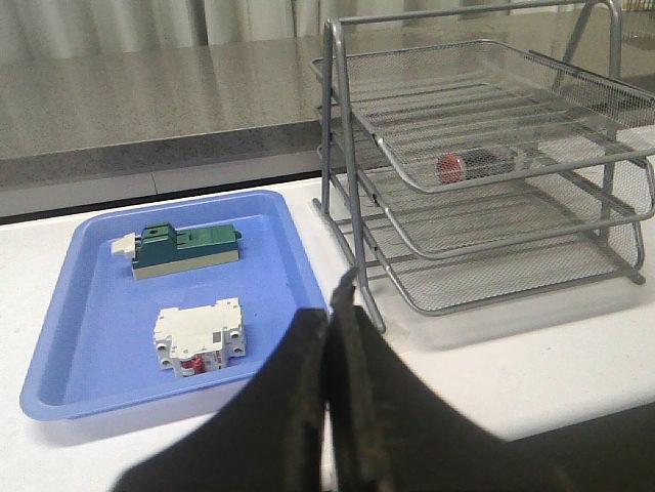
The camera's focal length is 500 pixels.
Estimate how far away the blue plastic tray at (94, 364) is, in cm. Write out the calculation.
Real size: about 26.1 cm
Opposite edges: (43, 327), (309, 265)
Size in pixels = sqrt((309 - 43)^2 + (327 - 265)^2) = 273 px
Depth = focal length * real size / size in pixels = 500 * 26.1 / 273 = 47.8 cm
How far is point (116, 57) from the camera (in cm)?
115.0
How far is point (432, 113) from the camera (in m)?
0.607
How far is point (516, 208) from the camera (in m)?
0.642
